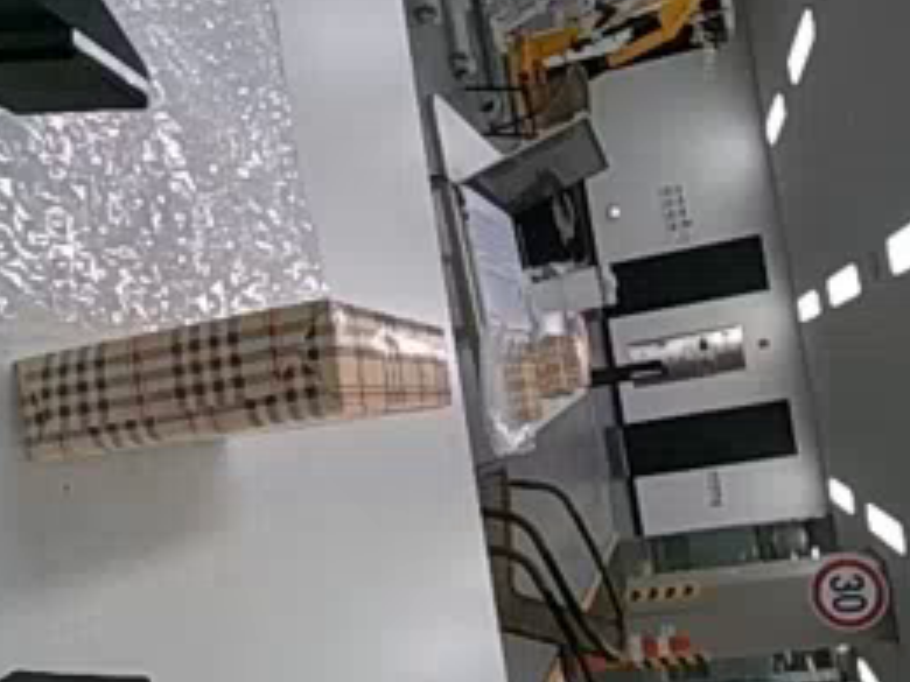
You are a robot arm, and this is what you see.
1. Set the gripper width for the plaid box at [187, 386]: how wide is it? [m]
0.032 m
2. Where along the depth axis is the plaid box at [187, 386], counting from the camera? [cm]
21.6 cm
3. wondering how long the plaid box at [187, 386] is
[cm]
13.8 cm
